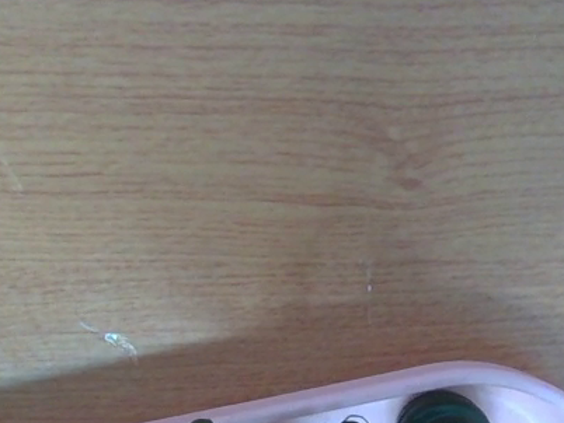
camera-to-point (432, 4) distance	11 centimeters
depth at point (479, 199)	11 centimeters
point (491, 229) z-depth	11 centimeters
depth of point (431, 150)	11 centimeters
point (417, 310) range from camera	11 centimeters
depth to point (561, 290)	11 centimeters
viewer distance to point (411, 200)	11 centimeters
